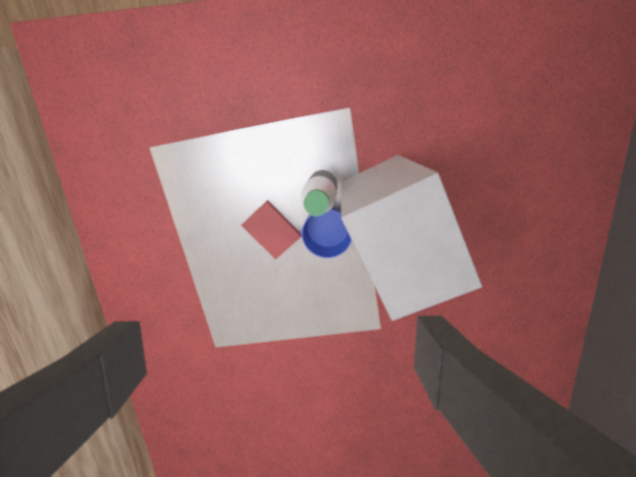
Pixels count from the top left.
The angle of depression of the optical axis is 71°.
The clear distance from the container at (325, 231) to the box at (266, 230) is 7 millimeters.
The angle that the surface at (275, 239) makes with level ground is 0°.
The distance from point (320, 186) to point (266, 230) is 168 millimeters.
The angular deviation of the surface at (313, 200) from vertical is 90°.
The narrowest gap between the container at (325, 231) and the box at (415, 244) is 12 millimeters.
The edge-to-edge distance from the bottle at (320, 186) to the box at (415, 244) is 6 millimeters.
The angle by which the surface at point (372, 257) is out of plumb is 90°.
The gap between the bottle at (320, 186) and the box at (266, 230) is 60 millimeters.
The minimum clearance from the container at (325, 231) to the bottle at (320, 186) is 9 millimeters.
